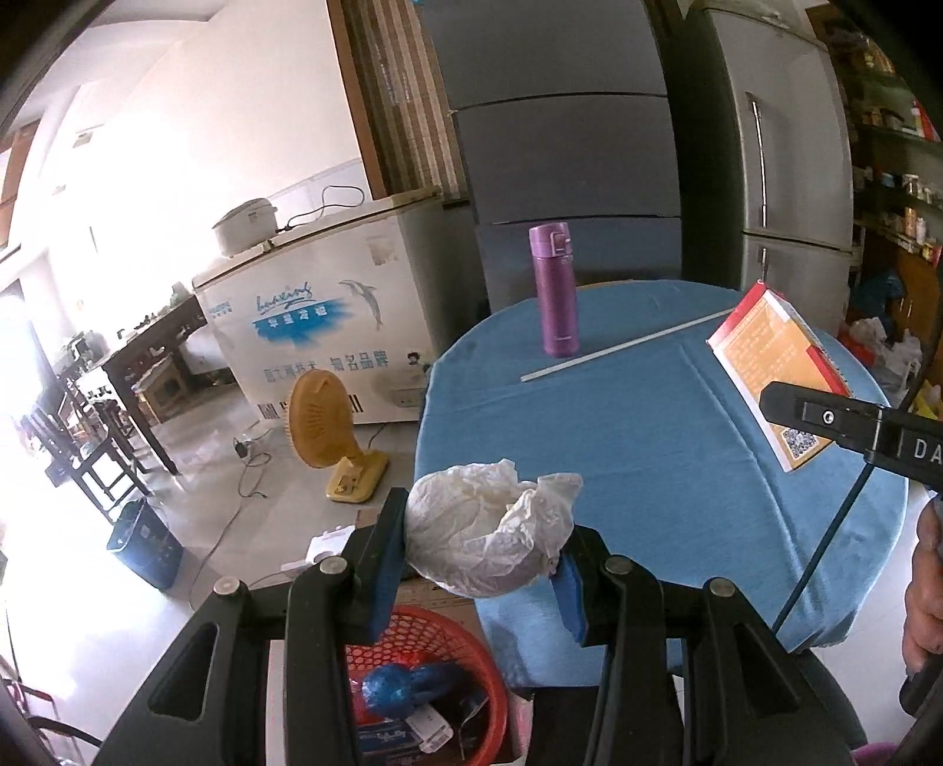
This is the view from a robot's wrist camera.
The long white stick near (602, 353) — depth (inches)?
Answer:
Measured from the camera, the long white stick near (602, 353) is 22.8 inches away.
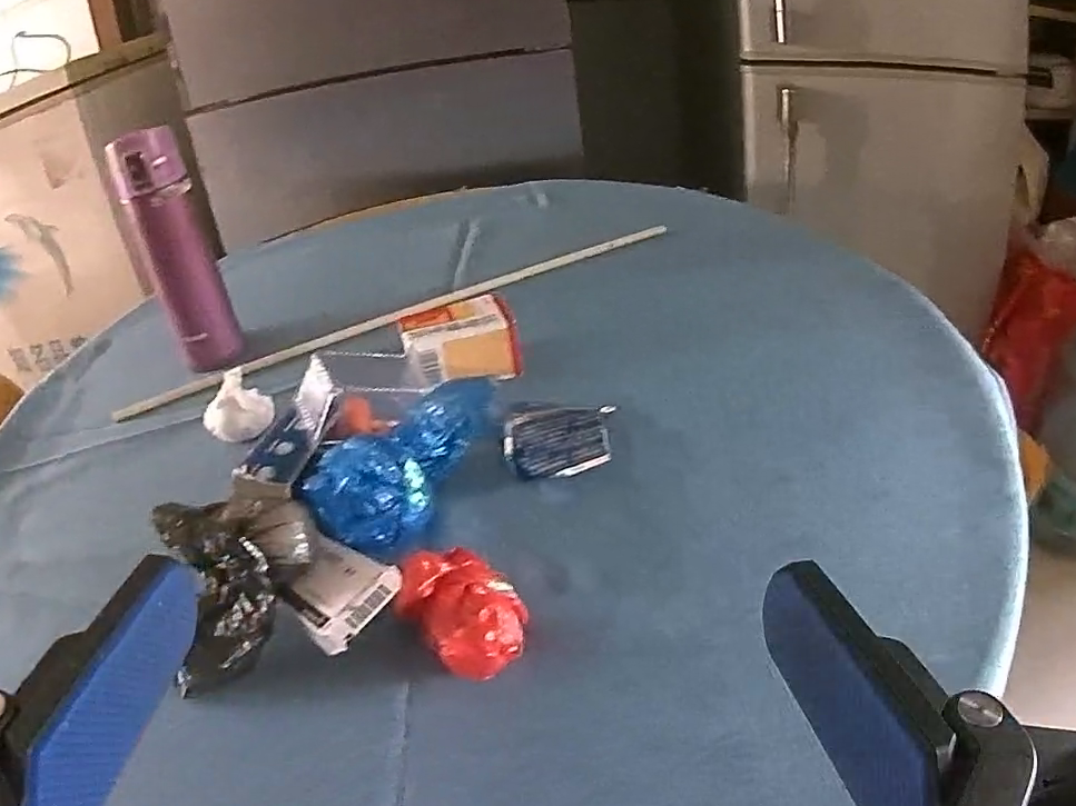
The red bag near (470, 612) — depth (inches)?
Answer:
Measured from the camera, the red bag near (470, 612) is 11.4 inches away.
